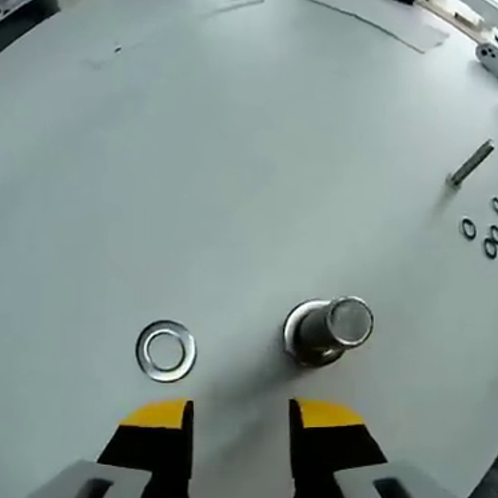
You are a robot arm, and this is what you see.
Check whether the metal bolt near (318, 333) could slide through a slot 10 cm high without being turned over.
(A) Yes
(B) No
(A)

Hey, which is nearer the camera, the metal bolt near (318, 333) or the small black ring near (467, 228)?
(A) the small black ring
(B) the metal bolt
(B)

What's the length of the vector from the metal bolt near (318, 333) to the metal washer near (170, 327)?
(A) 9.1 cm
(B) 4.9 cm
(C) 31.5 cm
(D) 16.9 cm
(A)

